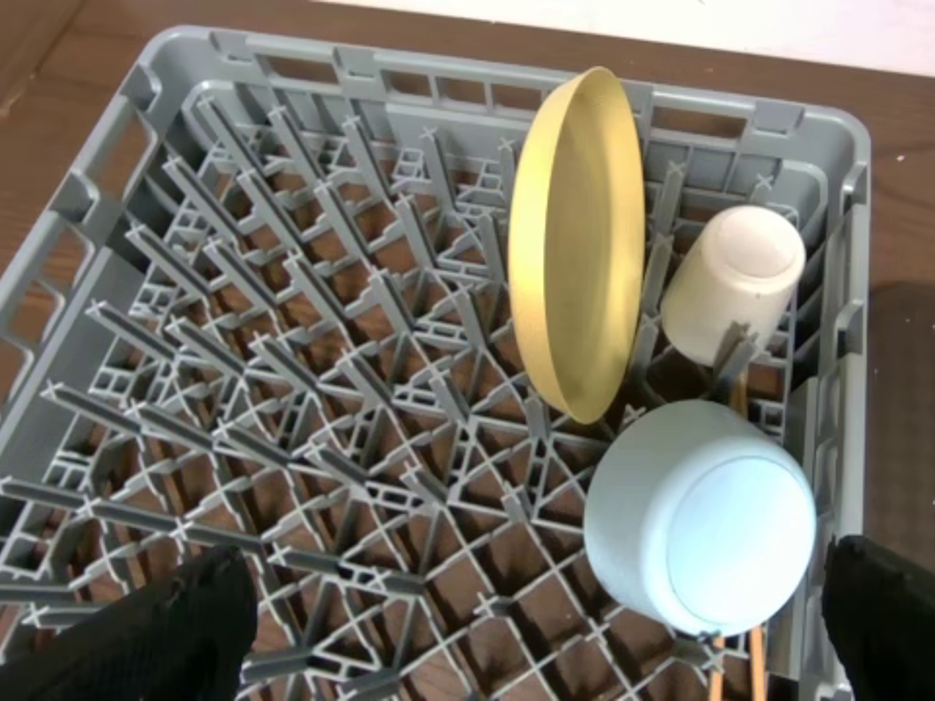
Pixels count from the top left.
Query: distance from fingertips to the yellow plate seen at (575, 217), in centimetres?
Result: 30.0 centimetres
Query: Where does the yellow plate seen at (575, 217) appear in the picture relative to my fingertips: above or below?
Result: above
